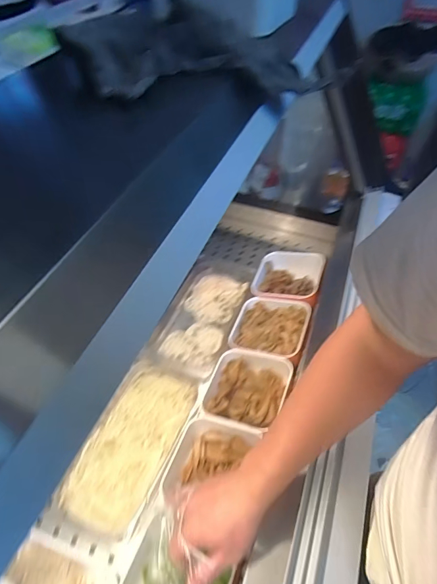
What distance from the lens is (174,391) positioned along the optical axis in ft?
2.498

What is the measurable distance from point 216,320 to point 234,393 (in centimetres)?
21.8

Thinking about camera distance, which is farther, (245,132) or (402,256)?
(245,132)

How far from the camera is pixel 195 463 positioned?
648 mm

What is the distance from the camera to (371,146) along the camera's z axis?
1.598m

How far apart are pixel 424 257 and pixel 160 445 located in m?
0.567

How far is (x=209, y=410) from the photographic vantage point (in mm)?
672

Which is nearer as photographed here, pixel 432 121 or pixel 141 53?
pixel 141 53

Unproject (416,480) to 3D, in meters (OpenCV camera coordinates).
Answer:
(0.189, 0.179, 0.354)

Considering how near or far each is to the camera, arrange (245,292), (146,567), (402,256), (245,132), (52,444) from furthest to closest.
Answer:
(245,292) > (146,567) > (245,132) > (402,256) > (52,444)

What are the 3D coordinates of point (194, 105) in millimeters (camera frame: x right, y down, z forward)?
(-23, -178, 354)

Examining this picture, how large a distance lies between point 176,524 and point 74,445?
1.219 ft

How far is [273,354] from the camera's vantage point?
722mm

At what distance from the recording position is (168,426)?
70.4cm

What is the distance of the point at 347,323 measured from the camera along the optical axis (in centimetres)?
41.3

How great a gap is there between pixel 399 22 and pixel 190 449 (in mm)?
1760

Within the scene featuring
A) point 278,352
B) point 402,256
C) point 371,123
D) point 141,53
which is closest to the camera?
point 402,256

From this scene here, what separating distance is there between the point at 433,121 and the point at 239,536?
176.0 cm

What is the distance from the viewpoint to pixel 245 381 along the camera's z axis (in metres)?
0.723

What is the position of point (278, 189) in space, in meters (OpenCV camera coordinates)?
(0.216, -0.371, 1.342)

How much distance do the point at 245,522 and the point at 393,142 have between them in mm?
1650

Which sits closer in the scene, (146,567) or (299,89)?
(299,89)

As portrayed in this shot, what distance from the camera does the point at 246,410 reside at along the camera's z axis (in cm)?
69.2
